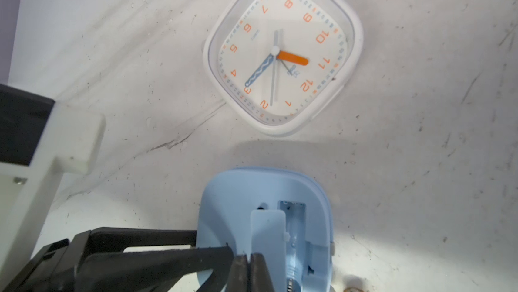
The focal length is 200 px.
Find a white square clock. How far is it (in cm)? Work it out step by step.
Location: (286, 40)
Opposite edges: (229, 4), (335, 95)
Apparent size = √((335 − 229)² + (95 − 4)²) = 140 px
Physical size ≈ 9.1 cm
Depth = focal length × physical size ÷ apparent size = 200 × 9.1 ÷ 140 = 13.0 cm
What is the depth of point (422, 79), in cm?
13.8
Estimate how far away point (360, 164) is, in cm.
14.7
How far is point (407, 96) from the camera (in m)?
0.14
